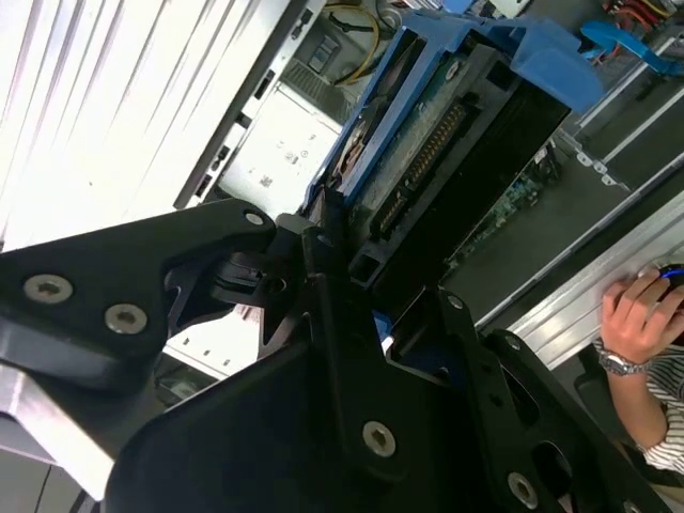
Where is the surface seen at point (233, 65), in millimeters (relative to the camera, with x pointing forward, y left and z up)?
(497, 126, 221)

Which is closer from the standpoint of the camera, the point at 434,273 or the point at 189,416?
the point at 189,416

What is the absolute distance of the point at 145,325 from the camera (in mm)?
71

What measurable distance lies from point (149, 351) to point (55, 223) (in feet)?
2.25

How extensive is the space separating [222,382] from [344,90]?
18.53 inches

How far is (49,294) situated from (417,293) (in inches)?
3.84

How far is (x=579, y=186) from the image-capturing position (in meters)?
0.47

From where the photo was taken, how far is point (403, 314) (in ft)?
0.43

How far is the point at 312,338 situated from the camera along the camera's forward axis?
0.286ft

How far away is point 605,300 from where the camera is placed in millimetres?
630

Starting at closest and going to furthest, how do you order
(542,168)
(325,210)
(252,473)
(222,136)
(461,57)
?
1. (252,473)
2. (461,57)
3. (325,210)
4. (222,136)
5. (542,168)

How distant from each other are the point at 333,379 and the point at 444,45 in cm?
10.3

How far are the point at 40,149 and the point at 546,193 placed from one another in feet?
2.17

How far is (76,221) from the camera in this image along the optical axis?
621mm

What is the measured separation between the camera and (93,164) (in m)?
0.57

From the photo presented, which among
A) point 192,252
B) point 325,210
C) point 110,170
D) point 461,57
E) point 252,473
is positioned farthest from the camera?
point 110,170

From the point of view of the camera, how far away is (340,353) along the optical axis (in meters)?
0.08

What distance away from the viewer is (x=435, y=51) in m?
0.13

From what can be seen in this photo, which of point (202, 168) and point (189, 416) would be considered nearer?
point (189, 416)

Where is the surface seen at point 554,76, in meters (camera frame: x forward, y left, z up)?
(0.096, -0.049, 0.040)

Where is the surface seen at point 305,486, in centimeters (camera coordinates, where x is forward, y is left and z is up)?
(6.2, 0.5, -3.5)

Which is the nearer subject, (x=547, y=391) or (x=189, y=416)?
(x=189, y=416)

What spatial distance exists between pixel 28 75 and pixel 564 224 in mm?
650
